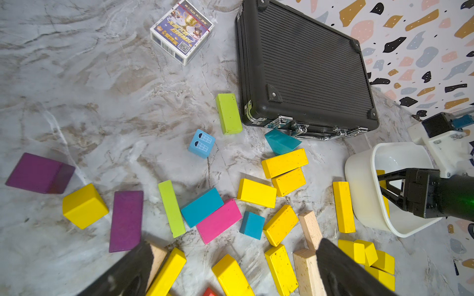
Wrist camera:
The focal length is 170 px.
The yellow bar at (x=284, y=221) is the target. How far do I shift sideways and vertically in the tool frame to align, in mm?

To line the gripper up with the yellow bar at (x=284, y=221) in its own frame, it should move 79 mm to the right and 119 mm down.

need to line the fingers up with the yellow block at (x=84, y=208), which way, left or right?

Hmm, left.

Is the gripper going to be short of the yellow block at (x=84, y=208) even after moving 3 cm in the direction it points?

Yes

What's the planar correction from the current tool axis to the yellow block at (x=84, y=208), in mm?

Move 154 mm to the left and 35 mm down.

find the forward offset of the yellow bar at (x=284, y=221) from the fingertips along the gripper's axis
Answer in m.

Close to 0.126 m.

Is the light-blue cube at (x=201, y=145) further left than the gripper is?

Yes

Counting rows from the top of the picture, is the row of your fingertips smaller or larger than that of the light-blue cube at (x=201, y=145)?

The row number is larger for the fingertips.

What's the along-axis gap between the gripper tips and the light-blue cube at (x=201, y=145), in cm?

14.7 cm along the approach axis.

